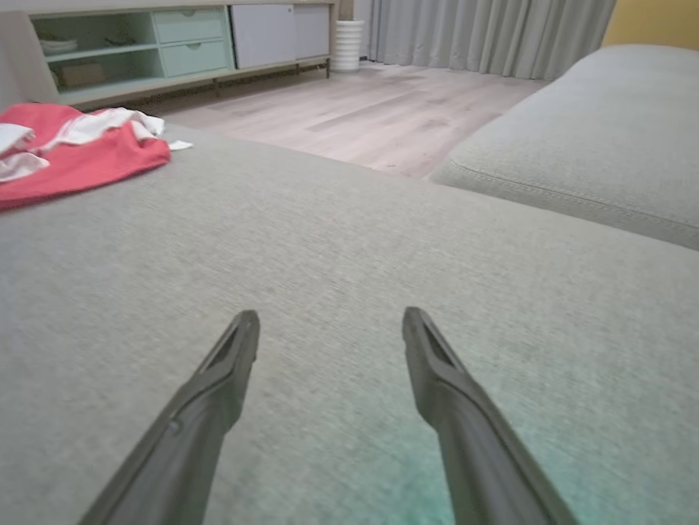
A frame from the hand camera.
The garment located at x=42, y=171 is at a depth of 28 centimetres.
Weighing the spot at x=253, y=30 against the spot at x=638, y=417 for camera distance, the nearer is the spot at x=638, y=417.
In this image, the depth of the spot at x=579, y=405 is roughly 12 centimetres.
